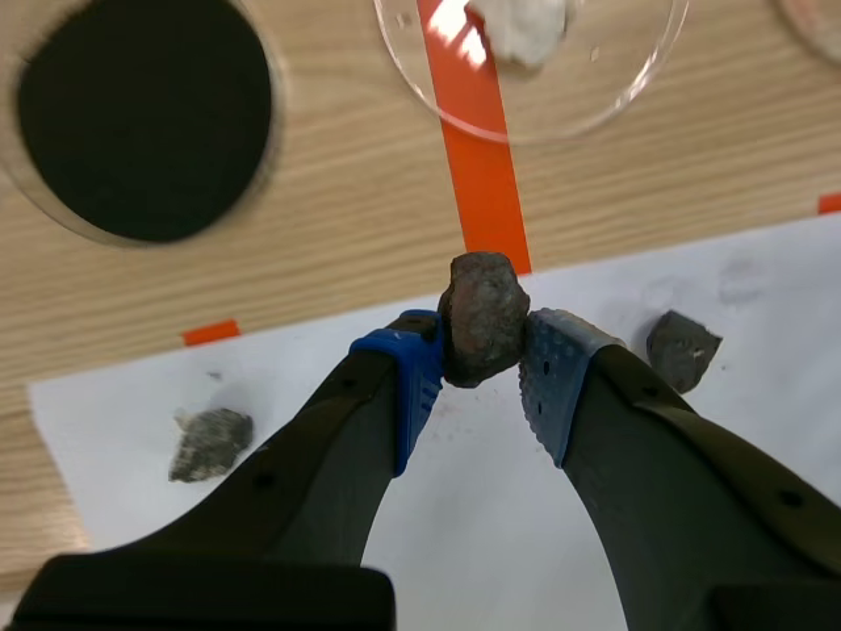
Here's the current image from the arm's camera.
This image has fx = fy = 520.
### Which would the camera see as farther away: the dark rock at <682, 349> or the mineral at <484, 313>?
the dark rock

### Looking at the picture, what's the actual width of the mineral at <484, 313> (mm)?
22 mm

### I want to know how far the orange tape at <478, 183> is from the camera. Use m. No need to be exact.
0.17 m

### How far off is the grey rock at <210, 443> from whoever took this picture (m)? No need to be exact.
0.17 m

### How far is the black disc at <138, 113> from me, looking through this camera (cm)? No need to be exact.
16 cm

